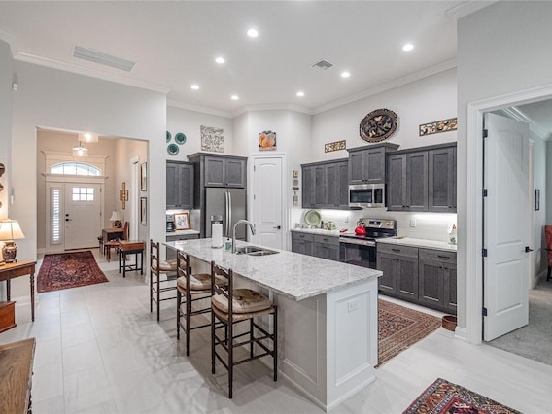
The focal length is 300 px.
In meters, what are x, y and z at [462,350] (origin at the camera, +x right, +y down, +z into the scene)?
(1.86, 1.43, 2.91)

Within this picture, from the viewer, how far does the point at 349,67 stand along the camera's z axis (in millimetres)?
4529

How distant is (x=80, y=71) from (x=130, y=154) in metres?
3.16

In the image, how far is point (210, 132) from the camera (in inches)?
263

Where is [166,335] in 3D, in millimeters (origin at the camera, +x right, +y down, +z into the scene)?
(-1214, 1435, 3346)

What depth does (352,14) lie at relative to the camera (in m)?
3.21

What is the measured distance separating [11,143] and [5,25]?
4.63 feet

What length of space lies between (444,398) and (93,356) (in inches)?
123

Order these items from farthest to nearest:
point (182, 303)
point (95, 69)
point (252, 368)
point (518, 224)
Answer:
point (95, 69)
point (182, 303)
point (518, 224)
point (252, 368)

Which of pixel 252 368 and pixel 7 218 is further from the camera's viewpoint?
pixel 7 218

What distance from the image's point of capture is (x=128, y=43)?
152 inches

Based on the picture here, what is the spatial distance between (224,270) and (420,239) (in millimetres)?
3390

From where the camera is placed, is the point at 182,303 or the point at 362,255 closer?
the point at 182,303

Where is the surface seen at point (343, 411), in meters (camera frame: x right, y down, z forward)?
(0.48, 1.46, 2.10)

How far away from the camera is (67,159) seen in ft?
29.9

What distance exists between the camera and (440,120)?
14.6 feet

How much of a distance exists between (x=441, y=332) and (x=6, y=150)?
225 inches

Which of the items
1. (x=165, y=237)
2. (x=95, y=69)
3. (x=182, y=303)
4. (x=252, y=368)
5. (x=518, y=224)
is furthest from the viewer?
(x=165, y=237)

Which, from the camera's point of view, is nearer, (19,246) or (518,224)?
(518,224)

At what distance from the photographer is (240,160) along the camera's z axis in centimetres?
633

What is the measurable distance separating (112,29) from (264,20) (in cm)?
182

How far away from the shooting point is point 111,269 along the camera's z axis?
6638 mm

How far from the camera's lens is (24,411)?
110cm
